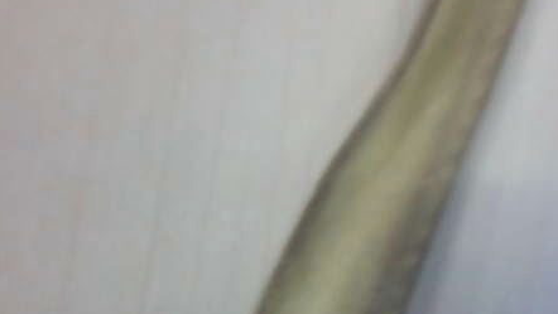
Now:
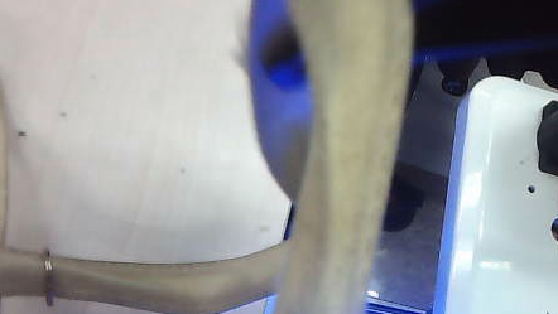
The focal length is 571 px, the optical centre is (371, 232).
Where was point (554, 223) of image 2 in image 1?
out of view
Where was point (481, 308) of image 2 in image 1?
out of view
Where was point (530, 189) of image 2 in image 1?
out of view
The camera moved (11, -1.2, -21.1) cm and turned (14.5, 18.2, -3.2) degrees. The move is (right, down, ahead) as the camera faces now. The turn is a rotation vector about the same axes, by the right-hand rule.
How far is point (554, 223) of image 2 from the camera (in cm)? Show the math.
Match in image 1: out of view, so can't triangulate
Estimated depth ≈ 41.7 cm
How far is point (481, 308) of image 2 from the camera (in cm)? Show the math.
Match in image 1: out of view, so can't triangulate
Estimated depth ≈ 38.3 cm
